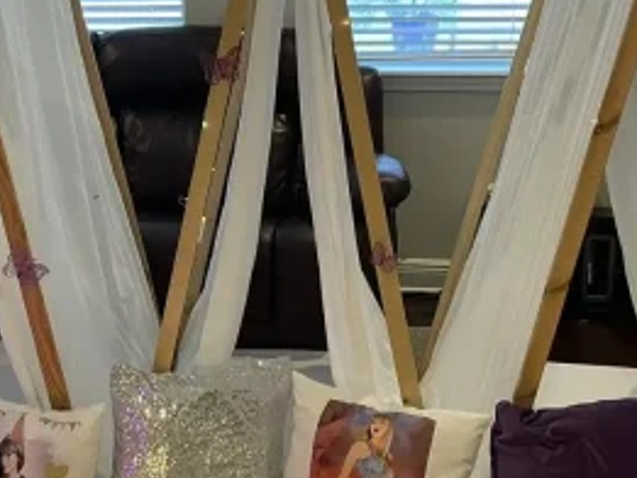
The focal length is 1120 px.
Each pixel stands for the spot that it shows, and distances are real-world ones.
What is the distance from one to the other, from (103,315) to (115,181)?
0.31m

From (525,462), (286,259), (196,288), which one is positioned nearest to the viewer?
(525,462)

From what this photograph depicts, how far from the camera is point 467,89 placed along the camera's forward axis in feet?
14.4

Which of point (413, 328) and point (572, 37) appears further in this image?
point (413, 328)

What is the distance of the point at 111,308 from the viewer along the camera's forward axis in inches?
98.2

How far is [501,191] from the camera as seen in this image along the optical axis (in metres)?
2.31

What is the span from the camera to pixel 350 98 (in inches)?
81.1

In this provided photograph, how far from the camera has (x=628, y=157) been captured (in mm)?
2468

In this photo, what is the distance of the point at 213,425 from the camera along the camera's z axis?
6.93 feet

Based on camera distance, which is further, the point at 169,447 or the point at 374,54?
the point at 374,54

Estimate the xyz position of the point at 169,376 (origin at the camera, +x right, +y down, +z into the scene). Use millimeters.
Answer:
(-289, 268, 2156)

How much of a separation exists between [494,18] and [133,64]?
1415mm

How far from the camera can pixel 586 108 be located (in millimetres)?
2102

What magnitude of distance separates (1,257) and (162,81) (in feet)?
6.35

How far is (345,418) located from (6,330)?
0.71 meters

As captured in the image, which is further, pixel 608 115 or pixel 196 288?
pixel 196 288

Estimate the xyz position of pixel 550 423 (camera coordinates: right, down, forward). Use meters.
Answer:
(0.40, 0.32, 2.03)

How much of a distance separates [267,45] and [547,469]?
908mm

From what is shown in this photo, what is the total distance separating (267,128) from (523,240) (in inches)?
21.2

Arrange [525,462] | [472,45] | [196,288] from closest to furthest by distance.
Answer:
[525,462] < [196,288] < [472,45]

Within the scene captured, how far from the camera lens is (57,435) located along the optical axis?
6.74ft

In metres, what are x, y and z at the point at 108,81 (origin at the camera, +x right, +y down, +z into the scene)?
(-0.76, -0.57, 4.00)

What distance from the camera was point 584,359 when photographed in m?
3.80
